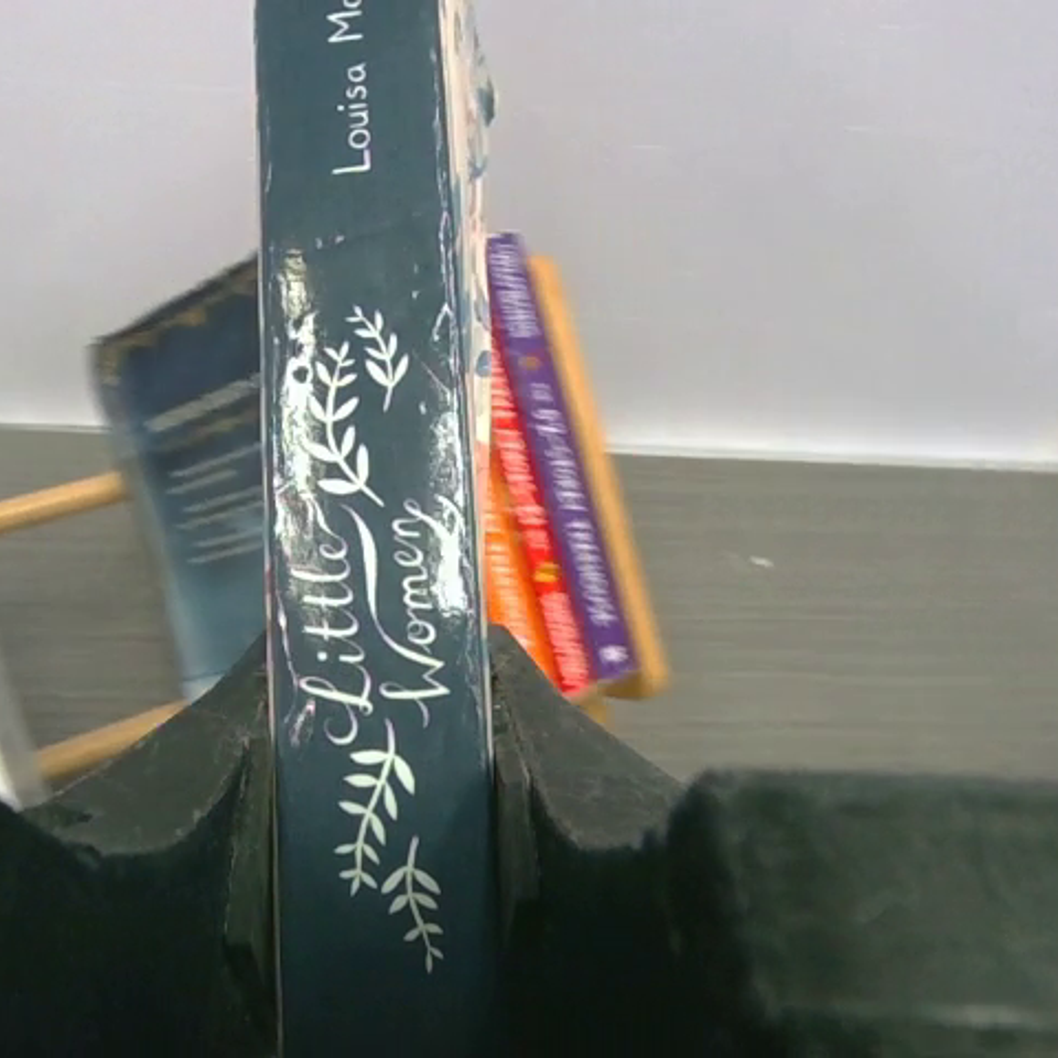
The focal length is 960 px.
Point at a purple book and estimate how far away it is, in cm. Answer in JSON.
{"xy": [530, 373], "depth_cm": 38.3}
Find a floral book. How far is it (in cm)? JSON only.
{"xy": [366, 71], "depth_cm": 9.8}
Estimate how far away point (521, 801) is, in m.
0.088
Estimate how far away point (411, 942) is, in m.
0.088
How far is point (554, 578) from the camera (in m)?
0.381
